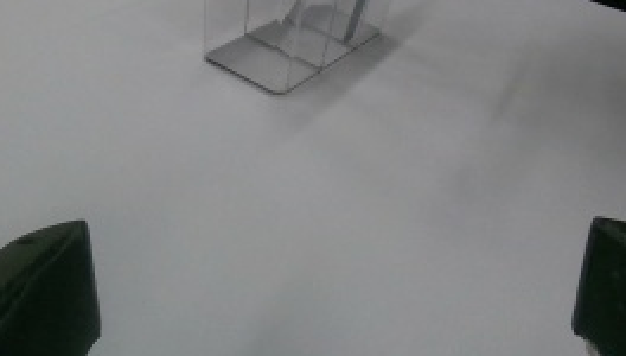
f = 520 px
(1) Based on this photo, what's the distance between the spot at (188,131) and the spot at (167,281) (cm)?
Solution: The vector from the spot at (188,131) to the spot at (167,281) has a length of 9.1 centimeters.
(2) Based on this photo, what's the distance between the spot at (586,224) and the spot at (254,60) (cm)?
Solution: The vector from the spot at (586,224) to the spot at (254,60) has a length of 18.7 centimeters.
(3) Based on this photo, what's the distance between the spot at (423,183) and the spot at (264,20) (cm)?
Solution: The vector from the spot at (423,183) to the spot at (264,20) has a length of 11.6 centimeters.
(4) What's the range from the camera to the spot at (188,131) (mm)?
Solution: The z-distance from the camera to the spot at (188,131) is 251 millimeters.
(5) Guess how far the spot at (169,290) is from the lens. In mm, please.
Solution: The range from the camera to the spot at (169,290) is 180 millimeters.
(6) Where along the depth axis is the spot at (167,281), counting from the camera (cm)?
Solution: The range from the camera to the spot at (167,281) is 18.3 centimeters.
